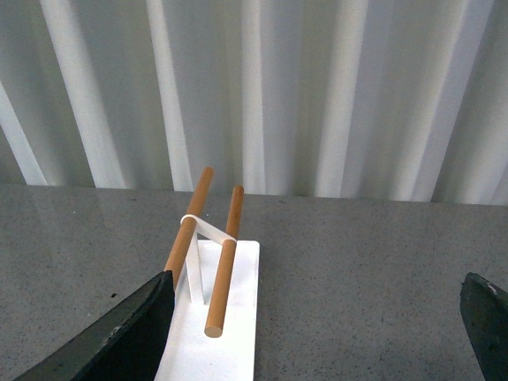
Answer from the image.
horizontal and vertical end effector correction for the white stand near [216, 357] (centimeters)	8 to the left; 26 down
forward distance from the jaw tips along the approach axis to the white stand near [216, 357] (centimeters)	18
